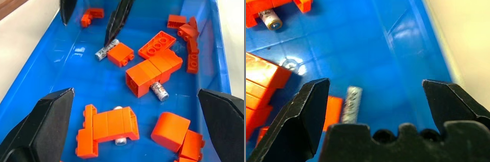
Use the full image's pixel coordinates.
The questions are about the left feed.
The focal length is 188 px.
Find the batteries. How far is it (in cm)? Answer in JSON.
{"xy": [159, 90], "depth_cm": 23.4}
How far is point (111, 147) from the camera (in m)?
0.207
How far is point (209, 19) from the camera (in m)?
0.261
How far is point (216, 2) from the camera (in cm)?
27.3
